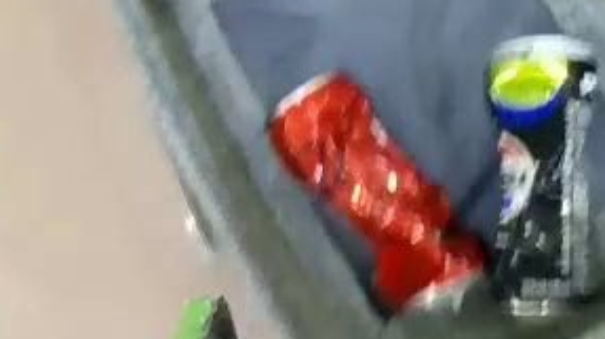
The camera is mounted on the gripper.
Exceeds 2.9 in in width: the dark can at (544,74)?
nope
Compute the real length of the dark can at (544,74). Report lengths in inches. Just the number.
5.1
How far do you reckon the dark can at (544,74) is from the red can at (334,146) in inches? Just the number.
4.1
